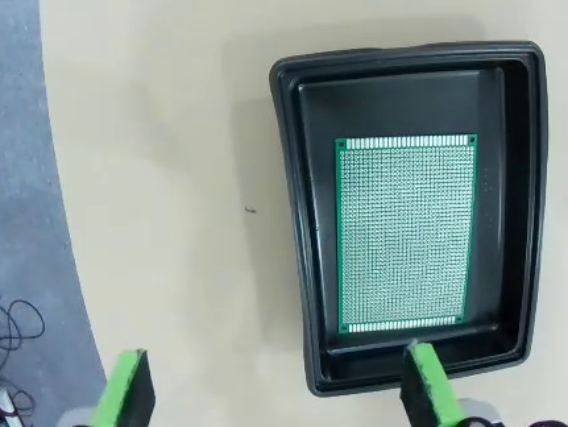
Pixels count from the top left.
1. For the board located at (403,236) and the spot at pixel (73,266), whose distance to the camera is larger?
spot at pixel (73,266)
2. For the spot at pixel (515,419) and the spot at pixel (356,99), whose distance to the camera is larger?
spot at pixel (515,419)
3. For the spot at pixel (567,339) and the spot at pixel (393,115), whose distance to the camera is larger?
spot at pixel (567,339)
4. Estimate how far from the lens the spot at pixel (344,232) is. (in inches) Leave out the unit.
10.4
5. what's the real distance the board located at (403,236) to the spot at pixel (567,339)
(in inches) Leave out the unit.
6.3
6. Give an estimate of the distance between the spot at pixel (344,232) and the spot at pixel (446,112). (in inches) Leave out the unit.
3.4
